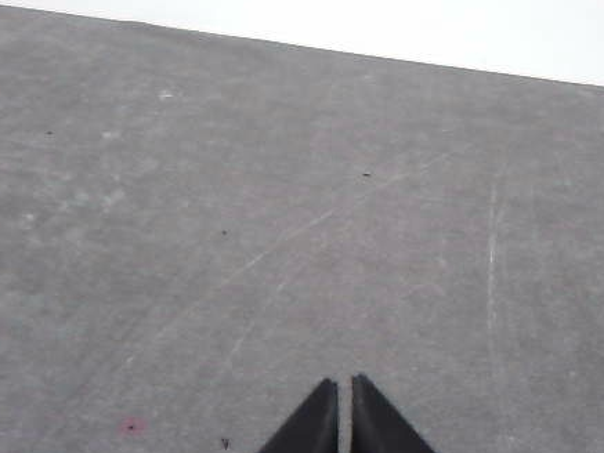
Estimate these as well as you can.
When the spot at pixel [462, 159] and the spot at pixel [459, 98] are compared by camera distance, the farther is the spot at pixel [459, 98].
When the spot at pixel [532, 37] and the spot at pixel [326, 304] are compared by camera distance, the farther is the spot at pixel [532, 37].
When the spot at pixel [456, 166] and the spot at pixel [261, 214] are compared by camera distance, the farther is the spot at pixel [456, 166].
